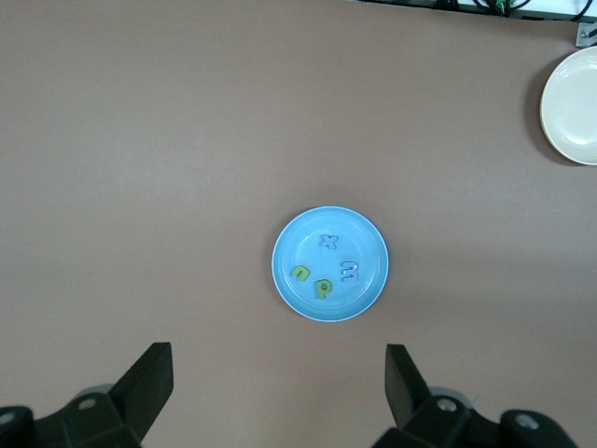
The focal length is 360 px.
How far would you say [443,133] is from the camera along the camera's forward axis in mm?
640

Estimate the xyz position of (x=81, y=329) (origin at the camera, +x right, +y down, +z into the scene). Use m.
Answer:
(-0.395, 0.182, 0.645)

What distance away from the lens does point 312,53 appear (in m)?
0.628

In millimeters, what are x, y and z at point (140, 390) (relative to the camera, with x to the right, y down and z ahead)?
(-55, 55, 122)

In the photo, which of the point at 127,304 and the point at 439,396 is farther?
the point at 127,304

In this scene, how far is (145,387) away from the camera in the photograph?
4.97 inches

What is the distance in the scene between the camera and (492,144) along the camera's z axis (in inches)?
25.32

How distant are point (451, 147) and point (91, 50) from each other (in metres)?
0.650

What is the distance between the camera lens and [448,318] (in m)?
0.658

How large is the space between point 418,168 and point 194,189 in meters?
0.398

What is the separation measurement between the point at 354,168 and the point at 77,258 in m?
0.515

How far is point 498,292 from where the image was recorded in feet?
2.157

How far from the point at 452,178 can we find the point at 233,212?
0.395m

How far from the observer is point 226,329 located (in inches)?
25.60

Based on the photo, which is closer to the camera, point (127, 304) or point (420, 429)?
point (420, 429)

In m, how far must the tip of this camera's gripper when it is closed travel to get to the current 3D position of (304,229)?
0.474

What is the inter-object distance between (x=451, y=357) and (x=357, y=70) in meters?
0.545

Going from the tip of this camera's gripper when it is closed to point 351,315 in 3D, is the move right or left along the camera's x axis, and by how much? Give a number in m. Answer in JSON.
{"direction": "right", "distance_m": 0.096}

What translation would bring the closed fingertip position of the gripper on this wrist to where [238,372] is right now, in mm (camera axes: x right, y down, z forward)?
(-104, 201, 491)

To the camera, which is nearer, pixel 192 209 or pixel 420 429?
pixel 420 429

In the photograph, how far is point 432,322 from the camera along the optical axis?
0.658 meters

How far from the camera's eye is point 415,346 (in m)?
0.659

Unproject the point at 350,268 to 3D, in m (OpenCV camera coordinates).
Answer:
(0.087, 0.072, 0.643)

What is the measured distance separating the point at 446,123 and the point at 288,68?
295 mm

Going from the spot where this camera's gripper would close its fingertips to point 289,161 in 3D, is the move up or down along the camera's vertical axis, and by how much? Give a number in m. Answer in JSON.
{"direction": "up", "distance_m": 0.180}
